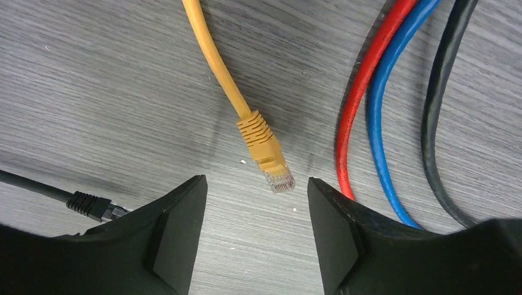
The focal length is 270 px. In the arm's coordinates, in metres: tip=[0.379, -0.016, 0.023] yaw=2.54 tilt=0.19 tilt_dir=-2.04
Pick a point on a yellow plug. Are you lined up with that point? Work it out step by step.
Yellow plug: pixel (263, 145)
Going straight down, the gripper lands at: (255, 168)
Error right in the picture ≈ 0.005 m
Error up in the picture ≈ 0.030 m
Picture right, in the arm's axes = (cos(yaw), sin(yaw)) = (cos(2.54), sin(2.54)) = (-0.824, 0.566)
Picture up, in the arm's axes = (-sin(yaw), cos(yaw)) = (-0.566, -0.824)
Move = error right × picture right + error up × picture up = 0.005 × (-0.824, 0.566) + 0.030 × (-0.566, -0.824) = (-0.021, -0.022) m
Goal = tip + move = (0.379, -0.016) + (-0.021, -0.022) = (0.358, -0.038) m
Length of the move = √((-0.021)² + (-0.022)²) = 0.030 m
Lined up (within 0.02 m)? 0.030 ≥ 0.02, so no
